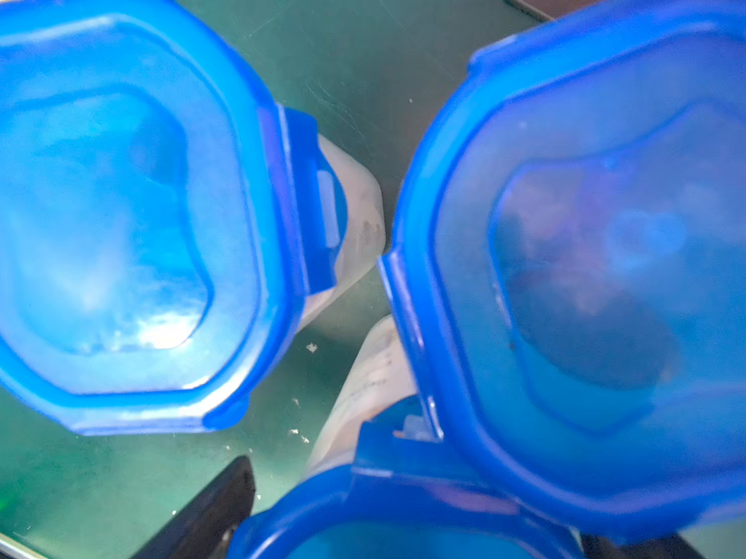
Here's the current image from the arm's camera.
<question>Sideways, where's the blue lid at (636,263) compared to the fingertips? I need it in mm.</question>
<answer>right by 40mm</answer>
